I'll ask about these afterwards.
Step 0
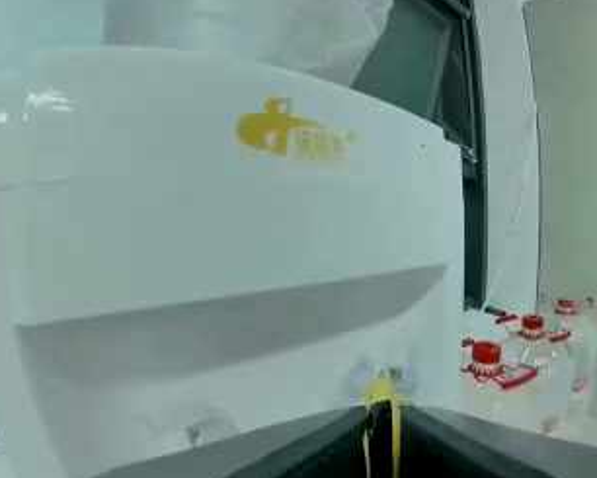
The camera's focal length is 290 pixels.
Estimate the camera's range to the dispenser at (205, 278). about 13.4 cm
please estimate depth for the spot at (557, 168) about 92.0 cm
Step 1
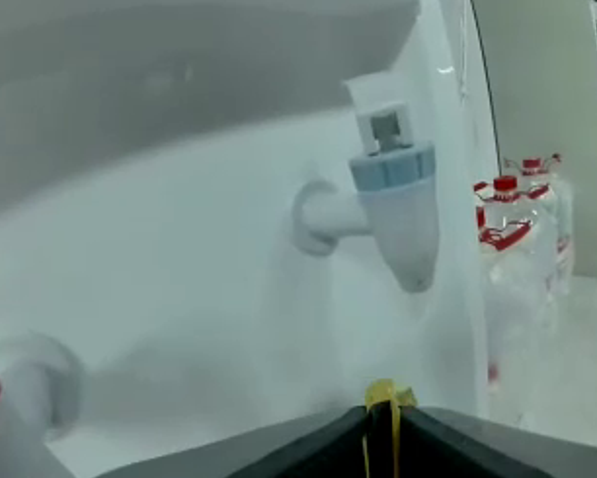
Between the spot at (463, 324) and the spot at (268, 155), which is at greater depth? the spot at (463, 324)
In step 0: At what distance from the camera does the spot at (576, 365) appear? about 63.3 cm
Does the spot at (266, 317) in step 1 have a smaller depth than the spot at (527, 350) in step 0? yes
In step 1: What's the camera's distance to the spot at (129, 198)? about 7.9 cm
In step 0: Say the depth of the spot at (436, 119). about 140.9 cm
